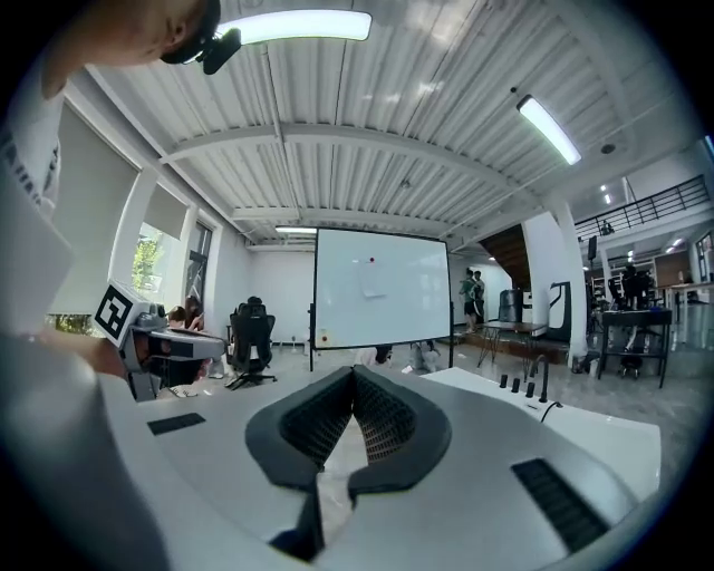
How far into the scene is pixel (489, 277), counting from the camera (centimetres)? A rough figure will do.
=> Its depth is about 492 centimetres.
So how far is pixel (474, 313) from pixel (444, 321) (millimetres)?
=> I get 3782 millimetres.
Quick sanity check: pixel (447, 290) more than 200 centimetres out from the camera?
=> no
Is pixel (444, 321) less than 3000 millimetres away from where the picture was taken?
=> yes
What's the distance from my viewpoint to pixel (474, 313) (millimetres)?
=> 4150 millimetres.
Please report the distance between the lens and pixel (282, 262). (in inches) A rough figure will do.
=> Close to 167 inches.
